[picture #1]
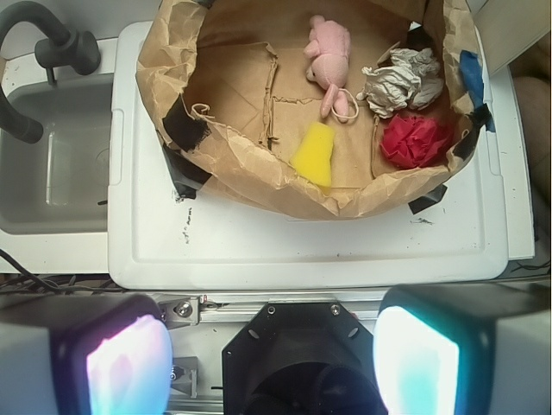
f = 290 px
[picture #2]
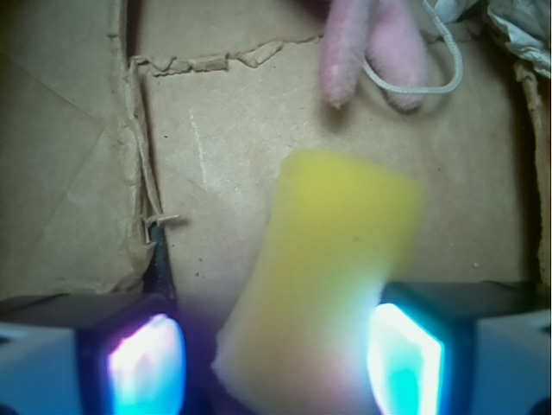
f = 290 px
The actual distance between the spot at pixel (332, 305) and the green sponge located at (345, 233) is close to 18 millimetres.
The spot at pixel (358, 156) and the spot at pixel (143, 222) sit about 61 millimetres from each other.
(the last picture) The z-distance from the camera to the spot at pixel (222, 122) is 78 millimetres.
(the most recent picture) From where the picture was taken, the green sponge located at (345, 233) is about 72 millimetres away.
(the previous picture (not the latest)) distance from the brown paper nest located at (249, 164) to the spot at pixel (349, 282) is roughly 172 millimetres
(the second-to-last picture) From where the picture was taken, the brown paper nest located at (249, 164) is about 167 millimetres away.
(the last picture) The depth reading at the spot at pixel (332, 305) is 71 millimetres.
